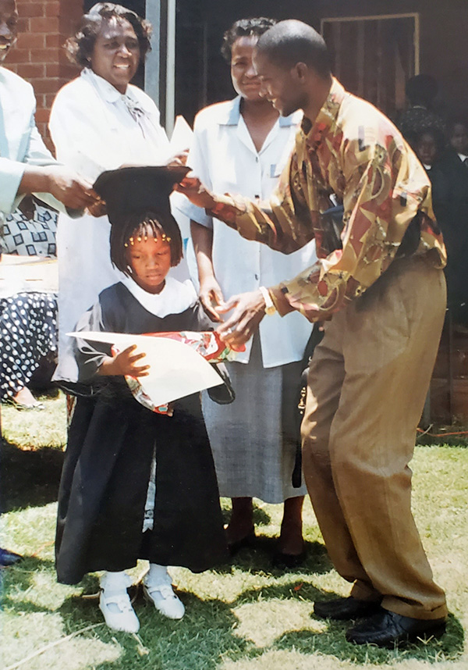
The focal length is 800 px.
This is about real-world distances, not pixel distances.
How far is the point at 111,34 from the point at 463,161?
1.49 metres

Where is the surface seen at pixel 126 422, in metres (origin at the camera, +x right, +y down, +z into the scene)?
(-0.42, 0.34, 3.12)

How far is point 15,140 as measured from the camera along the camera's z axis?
10.4ft

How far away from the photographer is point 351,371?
2.99 meters

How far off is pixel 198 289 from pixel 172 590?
122 centimetres

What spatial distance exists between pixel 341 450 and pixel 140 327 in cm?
91

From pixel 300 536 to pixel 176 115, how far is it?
72.1 inches

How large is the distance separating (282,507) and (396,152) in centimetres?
167

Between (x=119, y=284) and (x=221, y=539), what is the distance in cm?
110

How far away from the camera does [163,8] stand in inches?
126

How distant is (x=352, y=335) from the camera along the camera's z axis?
3.01 m

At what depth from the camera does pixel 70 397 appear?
3.21 meters

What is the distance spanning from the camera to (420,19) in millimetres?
3186

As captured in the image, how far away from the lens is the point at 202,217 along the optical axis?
3.18 metres

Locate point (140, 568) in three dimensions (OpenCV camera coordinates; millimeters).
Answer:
(-398, 989, 3371)

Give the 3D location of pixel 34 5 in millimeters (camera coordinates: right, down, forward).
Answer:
(-800, -1323, 3195)

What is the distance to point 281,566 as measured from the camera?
3398mm

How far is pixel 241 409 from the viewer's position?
3.28 metres
